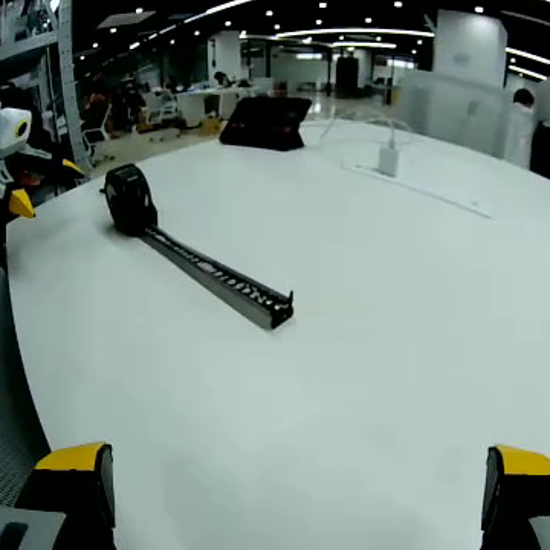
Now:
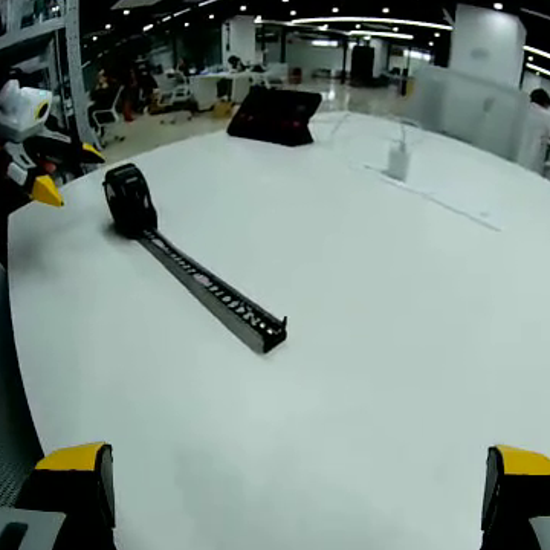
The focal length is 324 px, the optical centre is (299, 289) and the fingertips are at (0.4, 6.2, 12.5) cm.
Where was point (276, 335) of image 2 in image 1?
[283, 310]
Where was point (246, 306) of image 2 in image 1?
[252, 287]
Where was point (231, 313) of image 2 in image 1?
[237, 295]
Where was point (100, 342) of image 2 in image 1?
[104, 331]
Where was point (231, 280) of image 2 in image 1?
[234, 267]
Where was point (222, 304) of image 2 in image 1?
[227, 287]
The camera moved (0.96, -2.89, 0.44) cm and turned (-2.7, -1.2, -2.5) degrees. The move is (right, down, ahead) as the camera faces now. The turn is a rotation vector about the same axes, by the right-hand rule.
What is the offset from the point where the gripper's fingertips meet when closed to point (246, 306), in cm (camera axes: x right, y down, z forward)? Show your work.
Match in image 1: (252, 287)
Lens distortion: small
Without the rotation = (252, 287) rotated by (2.7, 1.2, 2.5) degrees = (259, 270)
Parallax in y = 270 - 306 = -36 px
Pixels from centre = 270 - 289 = -19 px
Depth = (focal length · move down - pixels from centre · move ahead) / parallax = (324 · (-2.89) - (-19) · 0.44) / (-36) = (-936.36 - (-8.36)) / (-36) = -928 / (-36) = 25.8 cm
Right of the camera = (x - centre x) · depth / focal length = (246 - 299) · 25.8 / 324 = -4.2 cm
Down from the camera = (y - centre y) · depth / focal length = (306 - 289) · 25.8 / 324 = 1.4 cm
Offset = (right, down, depth) - fingertips = (-4.2, 1.4, 25.8) - (0.4, 6.2, 12.5) = (-4.6, -4.8, 13.3) cm
Would the fingertips close on that exact spot? no
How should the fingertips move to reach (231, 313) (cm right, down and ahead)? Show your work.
Match in image 1: (237, 295)
Lens distortion: small
Without the rotation = (237, 295) rotated by (2.7, 1.2, 2.5) degrees = (244, 277)
Parallax in y = 277 - 313 = -36 px
Pixels from centre = 277 - 289 = -12 px
Depth = (focal length · move down - pixels from centre · move ahead) / parallax = (324 · (-2.89) - (-12) · 0.44) / (-36) = (-936.36 - (-5.28)) / (-36) = -931.08 / (-36) = 25.9 cm
Right of the camera = (x - centre x) · depth / focal length = (231 - 299) · 25.9 / 324 = -5.4 cm
Down from the camera = (y - centre y) · depth / focal length = (313 - 289) · 25.9 / 324 = 1.9 cm
Offset = (right, down, depth) - fingertips = (-5.4, 1.9, 25.9) - (0.4, 6.2, 12.5) = (-5.8, -4.3, 13.4) cm
Would the fingertips close on that exact spot? no
